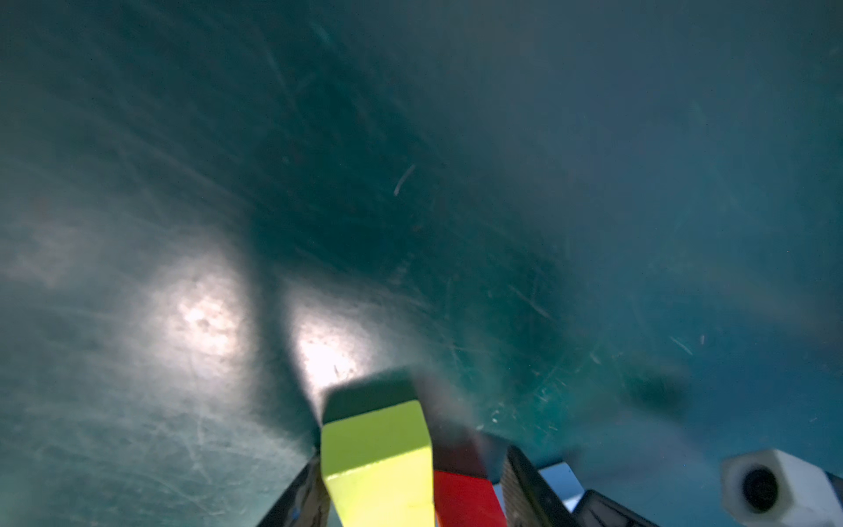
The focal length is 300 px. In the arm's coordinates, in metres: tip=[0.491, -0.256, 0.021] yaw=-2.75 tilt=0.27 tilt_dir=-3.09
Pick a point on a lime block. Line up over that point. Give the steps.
Lime block: pixel (378, 456)
Going straight down, the gripper lands at: (418, 440)
Error right in the picture ~ -0.013 m
Error up in the picture ~ 0.013 m (measured in the arm's xy plane; from this camera angle, the point appears below the landing spot)
Picture right, in the arm's axes = (cos(yaw), sin(yaw)) = (cos(-2.75), sin(-2.75)) = (-0.924, -0.382)
Picture up, in the arm's axes = (-sin(yaw), cos(yaw)) = (0.382, -0.924)
Move = error right * picture right + error up * picture up = -0.013 * (-0.924, -0.382) + 0.013 * (0.382, -0.924) = (0.017, -0.007) m
New position = tip + move = (0.491, -0.256) + (0.017, -0.007) = (0.508, -0.263) m
Length of the move = sqrt(0.017**2 + (-0.007)**2) = 0.018 m
Lined up already (within 0.02 m)? 0.018 < 0.02, so yes
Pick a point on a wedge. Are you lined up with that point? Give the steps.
Wedge: pixel (463, 497)
Going straight down, the gripper lands at: (418, 440)
Error right in the picture ~ 0.018 m
Error up in the picture ~ -0.039 m
Picture right, in the arm's axes = (cos(yaw), sin(yaw)) = (cos(-2.75), sin(-2.75)) = (-0.924, -0.382)
Picture up, in the arm's axes = (-sin(yaw), cos(yaw)) = (0.382, -0.924)
Move = error right * picture right + error up * picture up = 0.018 * (-0.924, -0.382) + (-0.039) * (0.382, -0.924) = (-0.032, 0.029) m
New position = tip + move = (0.491, -0.256) + (-0.032, 0.029) = (0.459, -0.227) m
Length of the move = sqrt((-0.032)**2 + 0.029**2) = 0.043 m
Lined up (within 0.02 m)? 0.043 >= 0.02, so no
